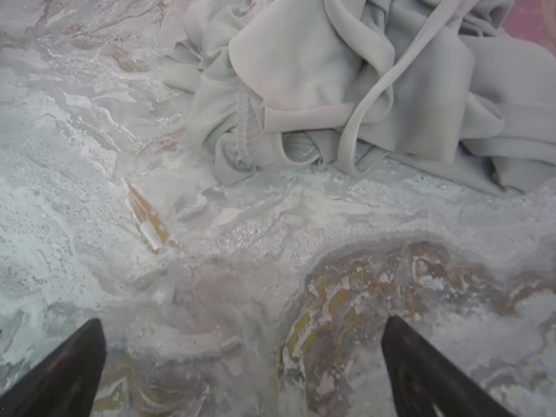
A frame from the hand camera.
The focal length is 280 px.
**Question:** By how much should the gripper move forward to bring its tips level with the cloth @ (x=380, y=71)? [cm] Roughly is fine. Answer in a sentence.
**Answer:** Projected onto the approach axis, the distance from the fingertips to the cloth @ (x=380, y=71) comes to 10 cm.

**Question:** Camera view: the cloth @ (x=380, y=71) left or right of the gripper? Answer in a sentence.
**Answer:** The side of the gripper that the cloth @ (x=380, y=71) is on is the right.

